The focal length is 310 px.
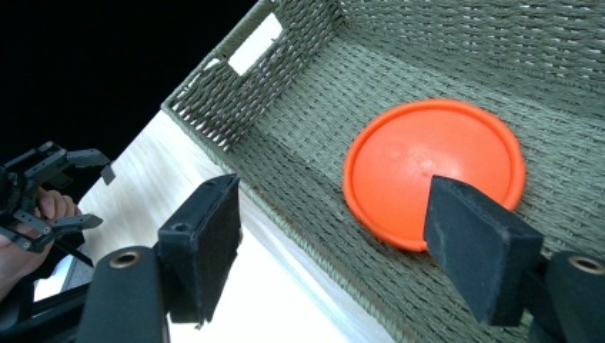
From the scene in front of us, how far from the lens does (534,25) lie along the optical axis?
250 mm

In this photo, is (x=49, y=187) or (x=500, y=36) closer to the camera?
(x=500, y=36)

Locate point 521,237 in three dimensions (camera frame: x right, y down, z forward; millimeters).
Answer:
(46, 14, 65)

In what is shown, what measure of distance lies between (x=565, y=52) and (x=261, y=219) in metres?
0.320

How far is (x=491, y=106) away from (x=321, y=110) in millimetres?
181

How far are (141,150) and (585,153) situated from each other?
0.586 metres

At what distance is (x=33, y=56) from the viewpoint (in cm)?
56.6

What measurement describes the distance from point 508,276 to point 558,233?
0.711 feet

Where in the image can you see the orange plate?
(434, 170)

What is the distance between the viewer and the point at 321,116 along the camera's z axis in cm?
37.9

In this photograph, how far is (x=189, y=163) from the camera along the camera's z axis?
0.465 meters

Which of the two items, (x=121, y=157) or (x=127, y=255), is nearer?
(x=127, y=255)

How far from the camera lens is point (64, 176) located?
0.400 metres

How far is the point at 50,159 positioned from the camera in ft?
1.227

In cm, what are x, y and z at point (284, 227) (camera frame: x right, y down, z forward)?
(-1.1, 3.6, 19.8)

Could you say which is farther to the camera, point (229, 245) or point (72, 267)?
point (72, 267)

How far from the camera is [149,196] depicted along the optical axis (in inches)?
18.67

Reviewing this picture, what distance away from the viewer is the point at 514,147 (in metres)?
0.247
